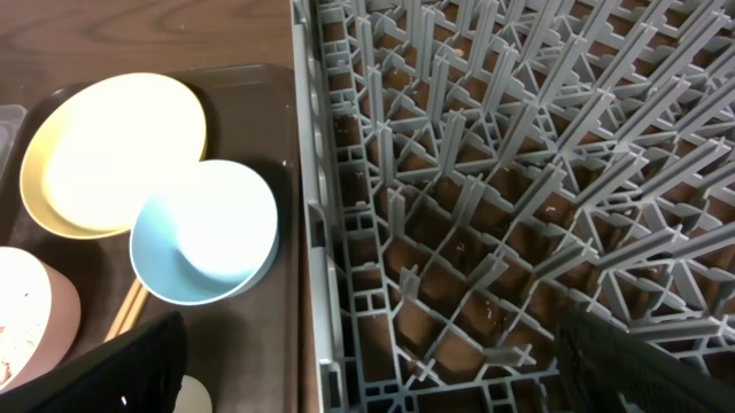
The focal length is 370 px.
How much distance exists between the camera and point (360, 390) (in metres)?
0.27

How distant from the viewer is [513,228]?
31.1cm

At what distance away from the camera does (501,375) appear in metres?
0.27

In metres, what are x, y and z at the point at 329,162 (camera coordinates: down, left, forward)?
(-0.034, 0.028, 0.297)

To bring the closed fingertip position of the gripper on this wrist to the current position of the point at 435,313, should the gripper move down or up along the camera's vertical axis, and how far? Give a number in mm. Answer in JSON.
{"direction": "down", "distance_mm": 50}

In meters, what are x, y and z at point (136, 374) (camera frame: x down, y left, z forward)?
(0.035, 0.047, 0.076)

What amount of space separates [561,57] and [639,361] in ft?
1.00

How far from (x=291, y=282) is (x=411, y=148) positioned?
0.16 meters

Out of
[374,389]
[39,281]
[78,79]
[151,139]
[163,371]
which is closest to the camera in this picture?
[163,371]

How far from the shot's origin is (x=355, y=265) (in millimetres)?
307

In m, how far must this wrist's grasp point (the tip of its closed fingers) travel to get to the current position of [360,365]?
0.20

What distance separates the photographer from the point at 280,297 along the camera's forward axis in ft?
1.02

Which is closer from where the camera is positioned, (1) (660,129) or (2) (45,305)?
(2) (45,305)

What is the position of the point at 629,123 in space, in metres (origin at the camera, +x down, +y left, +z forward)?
(-0.070, -0.226, 0.314)

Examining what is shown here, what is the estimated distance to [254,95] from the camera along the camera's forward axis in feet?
1.30

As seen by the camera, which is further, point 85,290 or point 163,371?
point 85,290

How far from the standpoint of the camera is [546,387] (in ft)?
0.86

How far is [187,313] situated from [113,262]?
9.2cm

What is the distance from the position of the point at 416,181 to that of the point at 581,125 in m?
0.14

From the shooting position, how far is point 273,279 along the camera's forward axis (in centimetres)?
31.7

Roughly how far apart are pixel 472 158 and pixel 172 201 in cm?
26.3

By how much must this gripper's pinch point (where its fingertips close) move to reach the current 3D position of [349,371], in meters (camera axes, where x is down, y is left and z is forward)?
(0.088, 0.010, 0.180)

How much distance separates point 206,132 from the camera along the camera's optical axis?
38.2 cm

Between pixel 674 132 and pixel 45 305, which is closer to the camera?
pixel 45 305

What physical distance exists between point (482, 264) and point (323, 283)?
0.399 ft

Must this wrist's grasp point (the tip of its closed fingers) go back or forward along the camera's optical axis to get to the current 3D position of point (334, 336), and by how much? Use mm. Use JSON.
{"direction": "forward", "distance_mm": 112}

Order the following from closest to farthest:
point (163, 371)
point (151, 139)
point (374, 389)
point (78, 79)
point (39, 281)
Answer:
point (163, 371) < point (374, 389) < point (39, 281) < point (151, 139) < point (78, 79)
